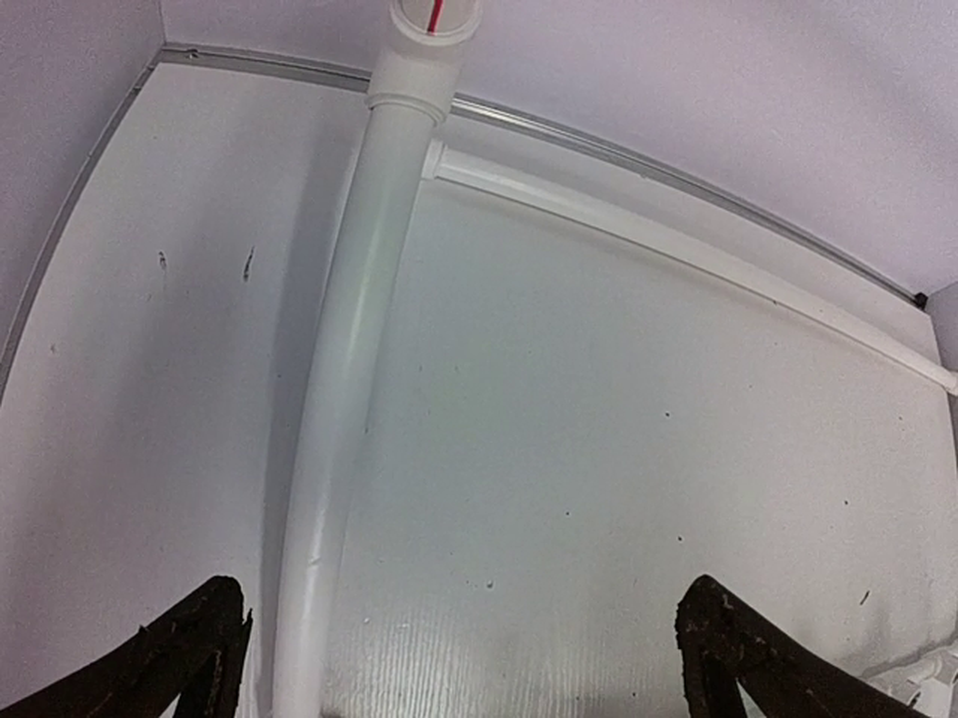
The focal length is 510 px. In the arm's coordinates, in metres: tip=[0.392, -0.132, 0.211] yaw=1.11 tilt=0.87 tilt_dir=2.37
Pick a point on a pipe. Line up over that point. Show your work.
Pipe: pixel (416, 71)
Going straight down, the gripper lands at: (349, 560)
Offset right in the image ≈ -0.012 m (measured parallel to the ground, though from here the point appears right of the landing spot)
Offset up in the image ≈ 0.167 m
Image right, in the arm's axes = (cos(yaw), sin(yaw)) = (cos(1.11), sin(1.11)) = (0.445, 0.896)
Image up, in the arm's axes = (-sin(yaw), cos(yaw)) = (-0.896, 0.445)
Move = offset right · image right + offset up · image up = -0.012 · (0.445, 0.896) + 0.167 · (-0.896, 0.445) = (-0.155, 0.064) m
New position = tip + move = (0.392, -0.132) + (-0.155, 0.064) = (0.237, -0.068) m
Distance to move = √((-0.155)² + 0.064²) = 0.168 m
Lined up before moving (within 0.02 m)? 0.168 ≥ 0.02, so no
